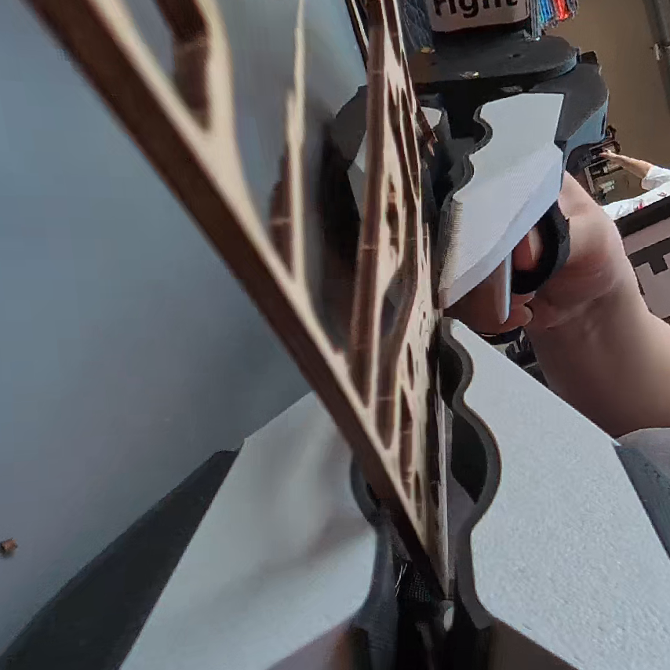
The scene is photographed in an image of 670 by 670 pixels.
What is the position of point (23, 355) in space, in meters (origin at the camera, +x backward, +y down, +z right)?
(-0.095, 0.003, -0.041)

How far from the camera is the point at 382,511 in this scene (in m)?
0.09

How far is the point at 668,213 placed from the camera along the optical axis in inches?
30.02

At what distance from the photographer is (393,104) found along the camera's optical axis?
0.12 metres

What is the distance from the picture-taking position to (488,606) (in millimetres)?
67

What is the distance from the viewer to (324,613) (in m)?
0.07

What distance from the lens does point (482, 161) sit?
6.77 inches

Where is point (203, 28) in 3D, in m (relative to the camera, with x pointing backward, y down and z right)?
(-0.055, -0.024, -0.009)

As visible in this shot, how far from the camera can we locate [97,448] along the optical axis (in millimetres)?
100

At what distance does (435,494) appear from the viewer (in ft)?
0.34

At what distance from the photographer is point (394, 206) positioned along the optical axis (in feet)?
0.37

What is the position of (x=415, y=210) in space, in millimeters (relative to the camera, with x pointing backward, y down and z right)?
(-131, -25, 18)
